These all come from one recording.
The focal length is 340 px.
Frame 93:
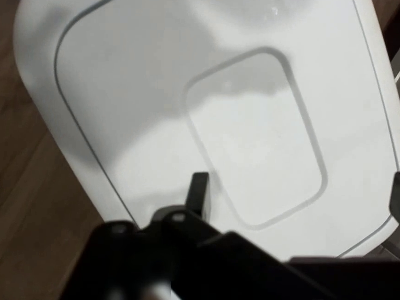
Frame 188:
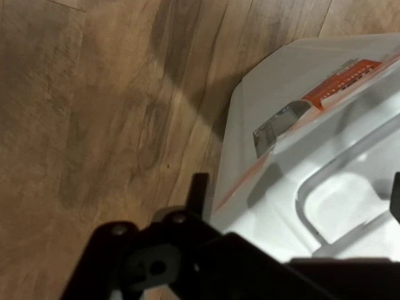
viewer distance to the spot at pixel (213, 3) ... 26.3 inches
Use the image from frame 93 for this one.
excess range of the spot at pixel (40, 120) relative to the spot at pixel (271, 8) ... 21.9 inches
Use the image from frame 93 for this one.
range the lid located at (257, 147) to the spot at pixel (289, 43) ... 3.8 inches
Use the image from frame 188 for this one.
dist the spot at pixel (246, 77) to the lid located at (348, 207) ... 21.6 inches
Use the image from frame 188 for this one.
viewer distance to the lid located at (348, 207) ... 6.4 inches
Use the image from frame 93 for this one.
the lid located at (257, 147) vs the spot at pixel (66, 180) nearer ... The lid located at (257, 147)
